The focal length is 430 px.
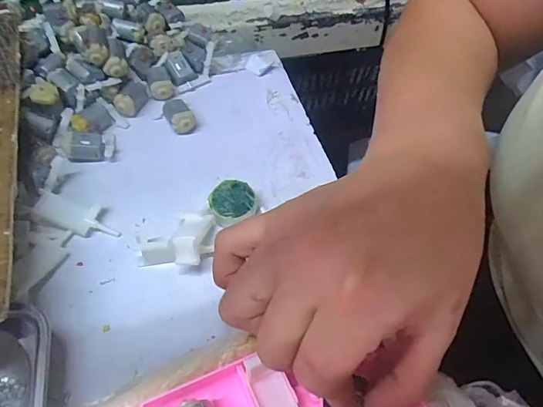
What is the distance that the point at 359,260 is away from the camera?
15.4 centimetres

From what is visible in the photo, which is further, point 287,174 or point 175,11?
point 175,11

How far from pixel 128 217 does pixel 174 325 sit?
87 millimetres

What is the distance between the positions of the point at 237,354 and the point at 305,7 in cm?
37.9

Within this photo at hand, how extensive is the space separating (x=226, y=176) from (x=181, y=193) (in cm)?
3.7

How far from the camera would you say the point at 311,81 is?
968 mm

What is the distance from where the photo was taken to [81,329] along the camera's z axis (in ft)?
0.83

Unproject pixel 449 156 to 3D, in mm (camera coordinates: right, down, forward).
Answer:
(79, -21, 194)

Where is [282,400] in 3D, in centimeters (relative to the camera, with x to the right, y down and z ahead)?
(0.5, 9.2, 20.2)

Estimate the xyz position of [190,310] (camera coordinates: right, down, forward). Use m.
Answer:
(-0.050, 0.066, 0.267)

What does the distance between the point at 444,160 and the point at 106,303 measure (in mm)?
208

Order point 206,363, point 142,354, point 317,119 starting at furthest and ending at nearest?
1. point 317,119
2. point 142,354
3. point 206,363

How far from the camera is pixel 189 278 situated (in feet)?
0.92

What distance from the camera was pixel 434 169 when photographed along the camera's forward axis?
18.7 cm

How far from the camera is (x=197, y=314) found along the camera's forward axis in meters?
0.27

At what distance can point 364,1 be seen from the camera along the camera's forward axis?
18.69 inches

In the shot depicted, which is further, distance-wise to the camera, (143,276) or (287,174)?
(287,174)

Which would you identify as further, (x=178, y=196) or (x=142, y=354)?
(x=178, y=196)

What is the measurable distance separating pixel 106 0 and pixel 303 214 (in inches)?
12.26

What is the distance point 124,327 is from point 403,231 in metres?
0.18

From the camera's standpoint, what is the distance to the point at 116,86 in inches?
13.96

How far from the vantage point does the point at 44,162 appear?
31.2cm

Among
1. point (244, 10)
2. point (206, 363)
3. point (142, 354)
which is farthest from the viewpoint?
point (244, 10)
